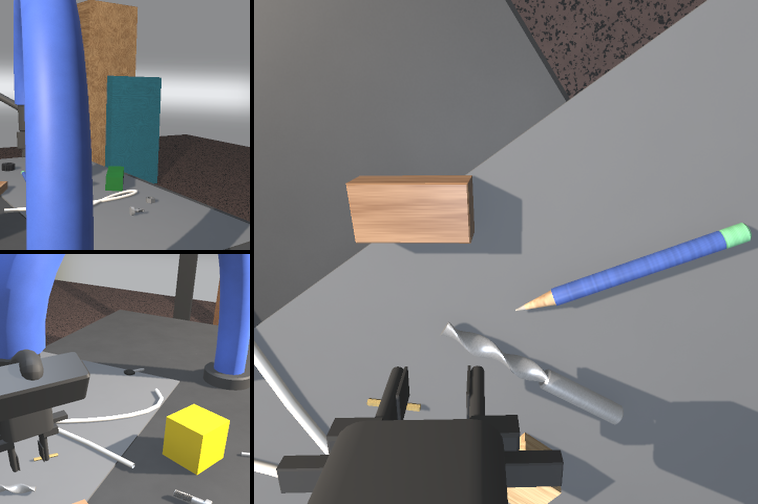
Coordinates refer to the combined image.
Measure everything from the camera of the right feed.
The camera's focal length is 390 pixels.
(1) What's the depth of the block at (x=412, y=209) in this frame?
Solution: 162 millimeters
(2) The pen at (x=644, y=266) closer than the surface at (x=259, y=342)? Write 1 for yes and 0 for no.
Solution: 1
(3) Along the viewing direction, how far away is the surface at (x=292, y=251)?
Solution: 192 millimeters
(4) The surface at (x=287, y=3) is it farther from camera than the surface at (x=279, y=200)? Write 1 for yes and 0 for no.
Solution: 0
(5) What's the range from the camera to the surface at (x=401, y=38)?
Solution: 155 millimeters
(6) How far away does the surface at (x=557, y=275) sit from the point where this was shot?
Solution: 189 millimeters
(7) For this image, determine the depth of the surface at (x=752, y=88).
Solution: 155 millimeters
